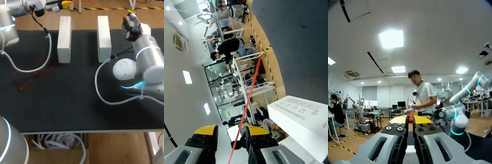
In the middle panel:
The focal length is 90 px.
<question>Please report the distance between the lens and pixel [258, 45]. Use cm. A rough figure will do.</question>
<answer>In this image, the depth of pixel [258, 45] is roughly 207 centimeters.</answer>
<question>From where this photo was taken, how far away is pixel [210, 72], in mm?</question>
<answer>The depth of pixel [210, 72] is 5883 millimeters.</answer>
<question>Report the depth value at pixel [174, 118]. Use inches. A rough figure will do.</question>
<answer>Seen from the camera, pixel [174, 118] lies at a depth of 62 inches.</answer>
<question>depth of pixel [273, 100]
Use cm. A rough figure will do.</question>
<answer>Pixel [273, 100] is at a depth of 225 centimeters.</answer>
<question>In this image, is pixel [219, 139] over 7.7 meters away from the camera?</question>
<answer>no</answer>
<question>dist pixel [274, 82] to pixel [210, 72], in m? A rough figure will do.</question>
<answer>Taking depth into account, pixel [274, 82] and pixel [210, 72] are 5.16 meters apart.</answer>
